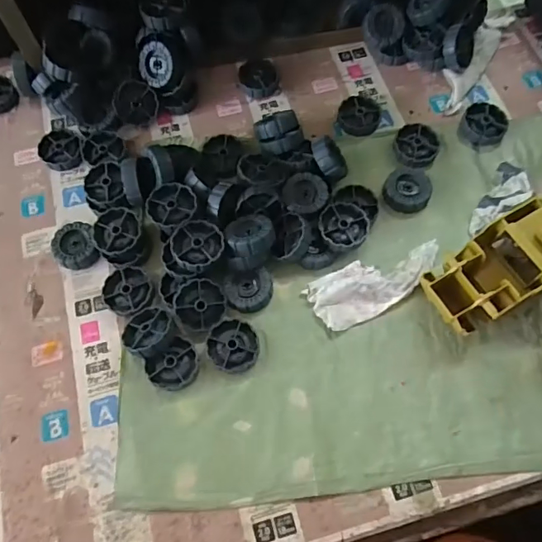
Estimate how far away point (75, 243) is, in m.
0.384
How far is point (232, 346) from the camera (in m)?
0.352
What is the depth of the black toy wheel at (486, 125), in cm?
43.0
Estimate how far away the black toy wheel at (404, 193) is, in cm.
40.6
